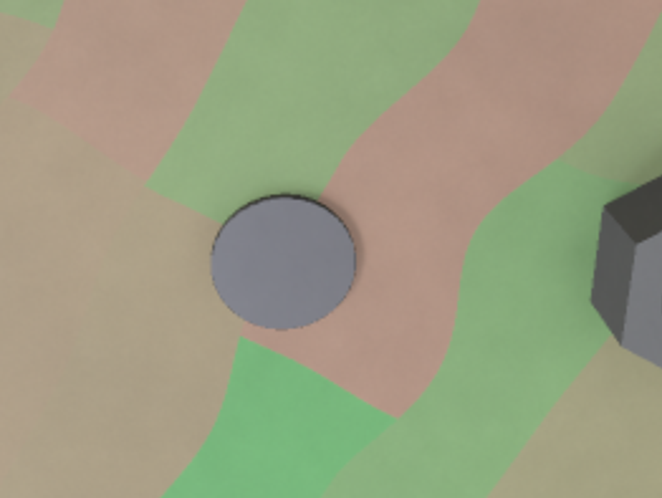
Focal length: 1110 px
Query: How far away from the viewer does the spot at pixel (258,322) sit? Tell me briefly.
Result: Maybe 197 millimetres.
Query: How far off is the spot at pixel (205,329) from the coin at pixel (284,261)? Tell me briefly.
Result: 20 millimetres or so.
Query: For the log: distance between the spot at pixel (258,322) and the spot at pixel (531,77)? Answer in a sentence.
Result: That's roughly 63 millimetres.
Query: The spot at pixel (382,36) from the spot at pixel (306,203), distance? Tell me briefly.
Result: Looks like 30 millimetres.
